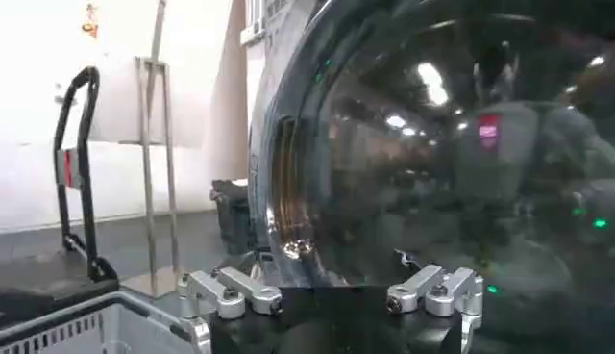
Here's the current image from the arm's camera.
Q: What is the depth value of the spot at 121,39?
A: 1.241 meters
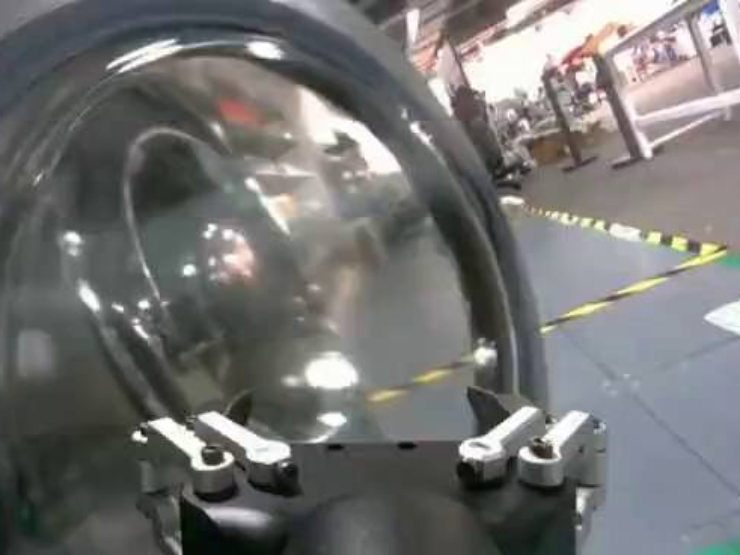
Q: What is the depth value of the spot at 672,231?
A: 1.943 meters
